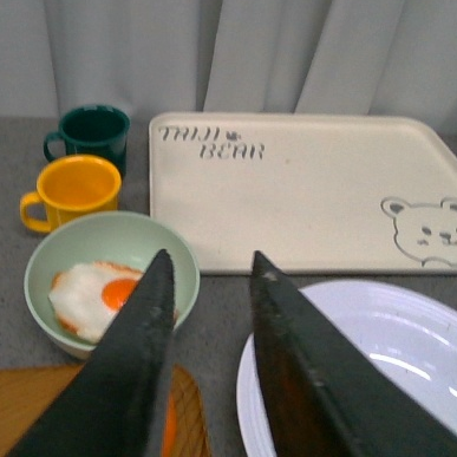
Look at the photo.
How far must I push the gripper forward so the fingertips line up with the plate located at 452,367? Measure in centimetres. 15.7 cm
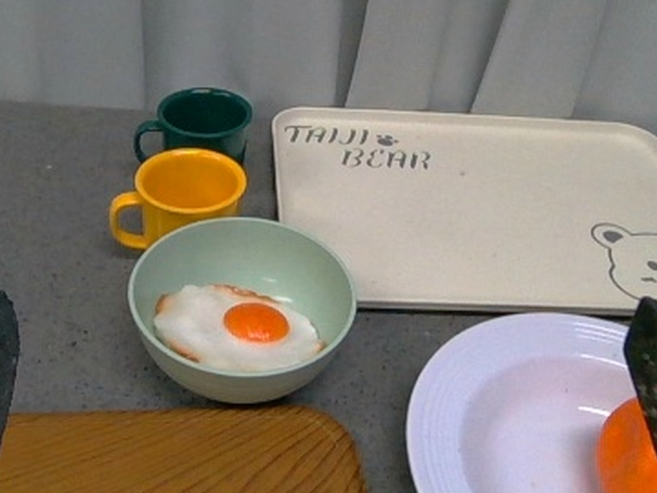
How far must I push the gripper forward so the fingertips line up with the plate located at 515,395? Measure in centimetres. 23.2 cm
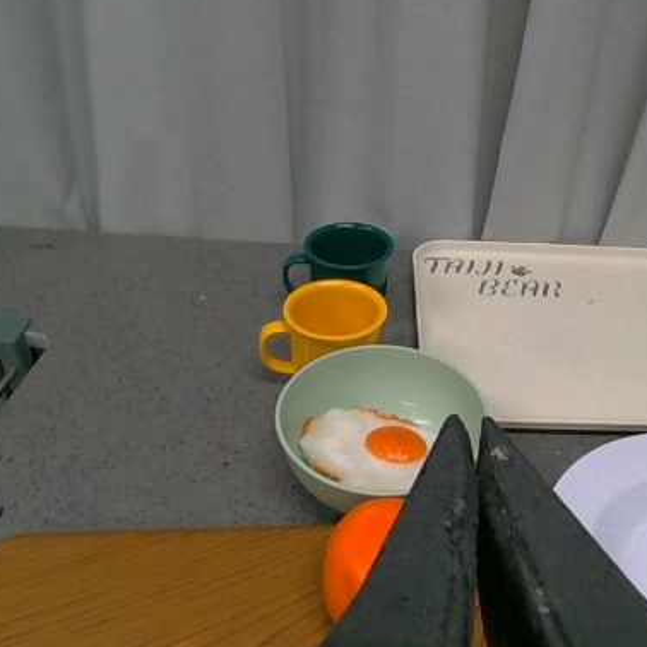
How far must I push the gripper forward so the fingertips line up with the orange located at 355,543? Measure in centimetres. 14.9 cm
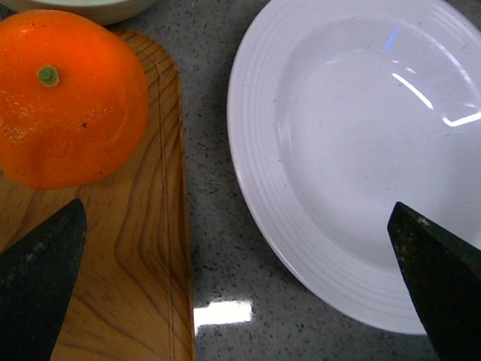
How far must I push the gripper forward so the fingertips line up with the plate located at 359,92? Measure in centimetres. 15.6 cm
